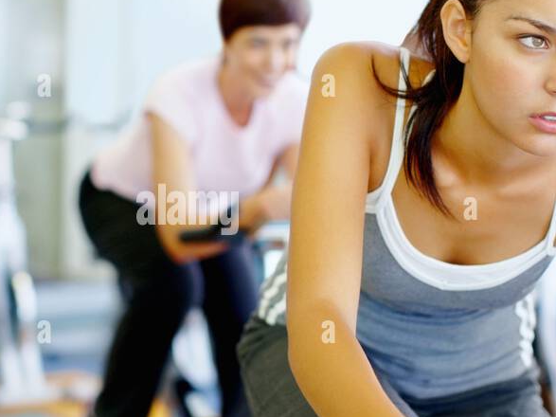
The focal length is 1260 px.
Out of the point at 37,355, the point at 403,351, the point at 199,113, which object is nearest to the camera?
the point at 403,351

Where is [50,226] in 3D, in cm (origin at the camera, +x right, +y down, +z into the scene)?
(-120, 10, 656)

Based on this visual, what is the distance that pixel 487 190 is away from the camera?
159 cm

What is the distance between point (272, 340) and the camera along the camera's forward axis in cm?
171

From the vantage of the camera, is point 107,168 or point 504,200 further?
point 107,168

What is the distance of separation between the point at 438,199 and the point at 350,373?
302 millimetres

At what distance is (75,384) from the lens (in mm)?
4971

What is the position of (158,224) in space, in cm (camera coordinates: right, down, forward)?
(-28, 4, 291)

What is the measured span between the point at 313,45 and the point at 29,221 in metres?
3.90

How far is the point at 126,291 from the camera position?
10.5ft

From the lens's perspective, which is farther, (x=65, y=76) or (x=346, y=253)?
(x=65, y=76)

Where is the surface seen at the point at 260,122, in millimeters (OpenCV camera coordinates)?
(-40, -200, 2944)

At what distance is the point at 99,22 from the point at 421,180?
5140mm

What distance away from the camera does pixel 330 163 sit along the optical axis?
144 cm

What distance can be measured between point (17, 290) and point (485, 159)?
3.26 m

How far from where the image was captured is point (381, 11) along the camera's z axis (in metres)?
2.49

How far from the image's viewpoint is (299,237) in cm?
143

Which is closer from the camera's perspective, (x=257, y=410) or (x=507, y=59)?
(x=507, y=59)

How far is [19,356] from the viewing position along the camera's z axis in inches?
185

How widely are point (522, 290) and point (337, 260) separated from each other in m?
0.33

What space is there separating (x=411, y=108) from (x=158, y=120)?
144 centimetres

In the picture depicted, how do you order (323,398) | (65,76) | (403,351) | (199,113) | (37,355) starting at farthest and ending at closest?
(65,76), (37,355), (199,113), (403,351), (323,398)

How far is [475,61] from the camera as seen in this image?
1.45 metres
